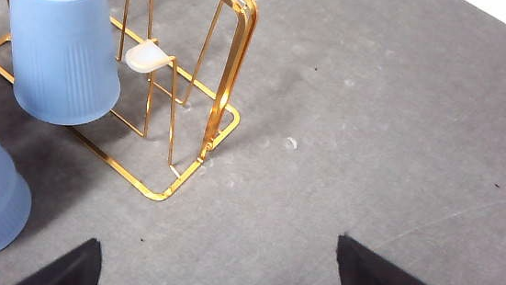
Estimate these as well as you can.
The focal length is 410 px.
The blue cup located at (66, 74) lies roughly 0.21 meters from the fingertips.
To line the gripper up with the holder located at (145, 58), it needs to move 0.04 meters left.
